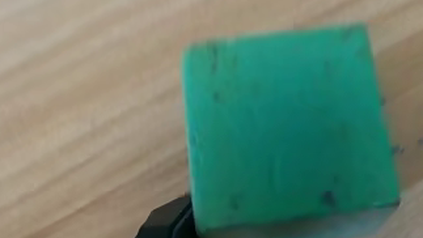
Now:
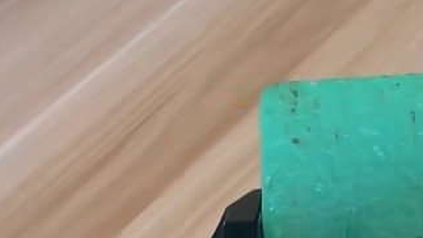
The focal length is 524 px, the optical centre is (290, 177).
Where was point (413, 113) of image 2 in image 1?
moved
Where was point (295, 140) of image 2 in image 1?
moved
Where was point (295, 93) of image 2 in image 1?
moved
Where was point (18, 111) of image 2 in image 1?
out of view
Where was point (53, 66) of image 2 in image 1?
out of view
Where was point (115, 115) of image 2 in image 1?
out of view
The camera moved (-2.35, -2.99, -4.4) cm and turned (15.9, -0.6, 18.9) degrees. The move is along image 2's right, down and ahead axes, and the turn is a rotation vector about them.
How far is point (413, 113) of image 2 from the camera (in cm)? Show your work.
Match in image 1: it moved, so can't triangulate
Depth ≈ 11.0 cm
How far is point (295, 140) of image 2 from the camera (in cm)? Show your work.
Match in image 1: it moved, so can't triangulate
Depth ≈ 11.1 cm
